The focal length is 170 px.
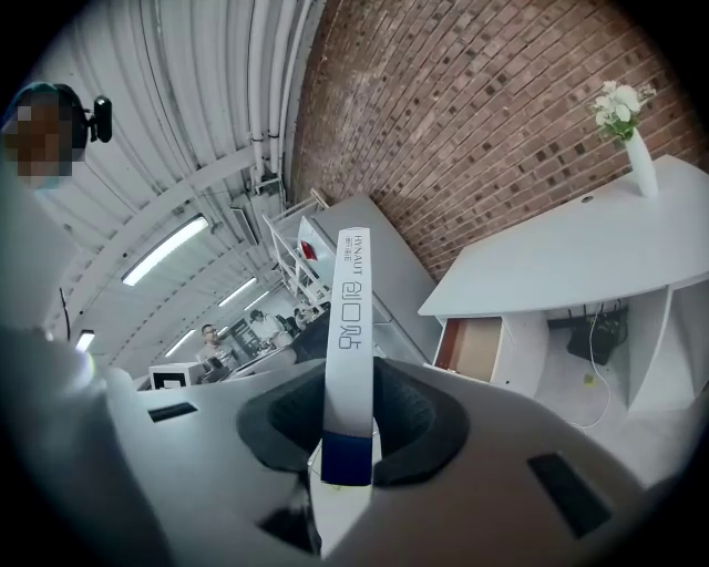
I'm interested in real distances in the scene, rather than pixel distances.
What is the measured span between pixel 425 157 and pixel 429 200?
268 mm

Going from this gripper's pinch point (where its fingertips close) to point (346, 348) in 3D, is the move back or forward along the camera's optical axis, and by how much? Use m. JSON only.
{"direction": "back", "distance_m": 0.023}

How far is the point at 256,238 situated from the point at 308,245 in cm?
235.7

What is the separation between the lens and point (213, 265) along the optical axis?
2839 millimetres

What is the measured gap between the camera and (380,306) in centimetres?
104.6

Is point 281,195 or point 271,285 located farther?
point 271,285

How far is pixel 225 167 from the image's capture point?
136.4 centimetres

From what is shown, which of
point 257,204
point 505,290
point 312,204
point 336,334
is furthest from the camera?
point 257,204

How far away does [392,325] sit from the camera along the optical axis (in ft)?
3.451

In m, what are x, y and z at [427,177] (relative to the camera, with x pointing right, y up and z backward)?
(0.439, 0.614, -0.878)

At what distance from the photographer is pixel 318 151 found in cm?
135.5

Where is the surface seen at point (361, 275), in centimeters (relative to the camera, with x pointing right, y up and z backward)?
(0.5, 0.3, -10.3)

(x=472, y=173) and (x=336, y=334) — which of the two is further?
(x=472, y=173)

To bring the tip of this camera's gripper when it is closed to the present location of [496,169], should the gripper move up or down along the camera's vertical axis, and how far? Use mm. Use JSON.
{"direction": "up", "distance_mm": 583}

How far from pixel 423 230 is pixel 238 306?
4898 millimetres

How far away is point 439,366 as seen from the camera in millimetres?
694

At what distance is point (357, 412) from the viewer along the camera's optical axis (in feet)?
0.225

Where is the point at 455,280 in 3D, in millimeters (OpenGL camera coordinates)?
(488, -7, -736)

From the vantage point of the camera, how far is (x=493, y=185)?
0.637 metres

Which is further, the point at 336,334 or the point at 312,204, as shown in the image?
the point at 312,204

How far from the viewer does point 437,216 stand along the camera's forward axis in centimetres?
99.7

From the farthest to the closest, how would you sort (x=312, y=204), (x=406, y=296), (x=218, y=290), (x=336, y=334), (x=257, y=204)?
(x=218, y=290) > (x=257, y=204) > (x=312, y=204) > (x=406, y=296) > (x=336, y=334)

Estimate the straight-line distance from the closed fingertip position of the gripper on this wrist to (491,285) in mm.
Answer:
651

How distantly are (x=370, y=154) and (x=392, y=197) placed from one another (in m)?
0.353

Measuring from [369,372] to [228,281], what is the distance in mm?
5170

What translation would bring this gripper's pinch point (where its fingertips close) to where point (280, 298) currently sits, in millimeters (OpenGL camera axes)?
(-2040, -480, -4336)

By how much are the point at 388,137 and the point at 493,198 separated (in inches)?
28.34
